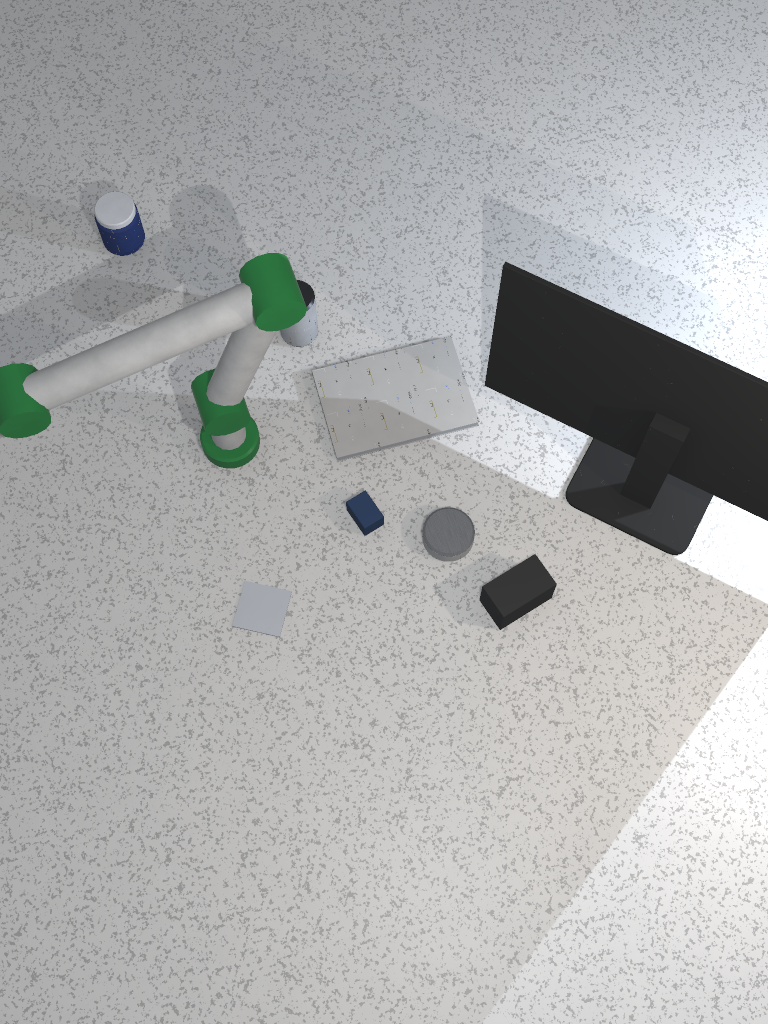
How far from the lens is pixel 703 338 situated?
236.1cm

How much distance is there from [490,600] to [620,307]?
61.6 cm

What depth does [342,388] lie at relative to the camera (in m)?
2.309

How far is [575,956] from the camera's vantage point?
1.992 m

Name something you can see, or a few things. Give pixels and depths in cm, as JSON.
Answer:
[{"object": "block", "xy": [517, 591], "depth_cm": 211.8}, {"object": "tile", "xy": [262, 609], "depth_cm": 218.1}]

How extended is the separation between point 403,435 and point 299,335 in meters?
0.250

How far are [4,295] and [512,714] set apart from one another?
1.152 m

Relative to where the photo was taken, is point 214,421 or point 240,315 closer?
point 240,315

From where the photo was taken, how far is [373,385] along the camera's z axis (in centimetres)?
231.1

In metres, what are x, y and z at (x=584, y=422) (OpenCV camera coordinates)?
(0.318, -0.142, 2.147)

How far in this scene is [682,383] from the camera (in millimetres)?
1897

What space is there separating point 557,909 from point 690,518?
66.7cm

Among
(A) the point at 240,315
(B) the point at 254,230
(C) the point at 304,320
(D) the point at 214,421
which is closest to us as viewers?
(A) the point at 240,315

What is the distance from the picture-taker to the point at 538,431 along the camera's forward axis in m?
2.298

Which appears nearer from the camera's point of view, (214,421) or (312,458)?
(214,421)

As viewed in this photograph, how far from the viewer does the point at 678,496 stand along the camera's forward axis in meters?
2.244

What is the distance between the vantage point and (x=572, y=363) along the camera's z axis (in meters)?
2.004

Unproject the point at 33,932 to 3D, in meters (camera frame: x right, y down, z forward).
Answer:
(-0.520, 0.623, 2.005)
